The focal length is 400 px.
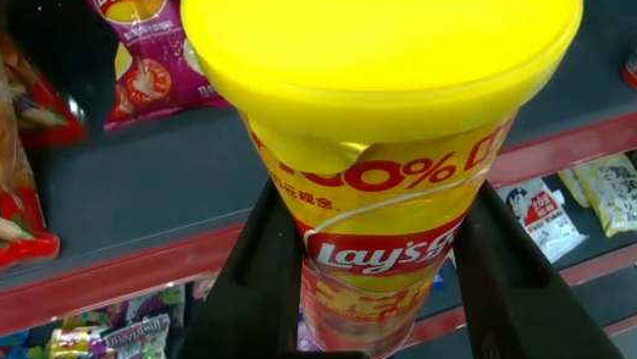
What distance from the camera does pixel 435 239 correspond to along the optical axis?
87 millimetres

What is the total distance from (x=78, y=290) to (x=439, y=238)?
1.086 ft

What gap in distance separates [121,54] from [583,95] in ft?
1.519

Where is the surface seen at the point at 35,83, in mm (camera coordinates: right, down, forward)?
(-288, -98, 424)

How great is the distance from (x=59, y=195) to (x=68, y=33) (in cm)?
21.9

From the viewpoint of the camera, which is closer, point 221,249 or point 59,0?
point 221,249

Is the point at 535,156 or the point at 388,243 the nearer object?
the point at 388,243

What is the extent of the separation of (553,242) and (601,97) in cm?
42.2

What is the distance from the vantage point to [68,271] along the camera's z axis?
32.2cm

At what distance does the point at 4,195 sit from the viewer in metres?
0.335

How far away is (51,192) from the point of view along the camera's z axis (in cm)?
38.5

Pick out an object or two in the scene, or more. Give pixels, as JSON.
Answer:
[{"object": "held can", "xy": [381, 138]}]

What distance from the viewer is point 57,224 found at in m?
0.355

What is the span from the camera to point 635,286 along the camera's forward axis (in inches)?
40.08

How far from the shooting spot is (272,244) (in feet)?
0.293

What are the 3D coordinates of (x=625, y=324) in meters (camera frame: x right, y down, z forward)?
(0.814, 0.383, 0.986)

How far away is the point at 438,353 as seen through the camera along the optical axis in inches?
39.06

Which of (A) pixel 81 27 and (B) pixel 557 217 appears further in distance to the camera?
(B) pixel 557 217
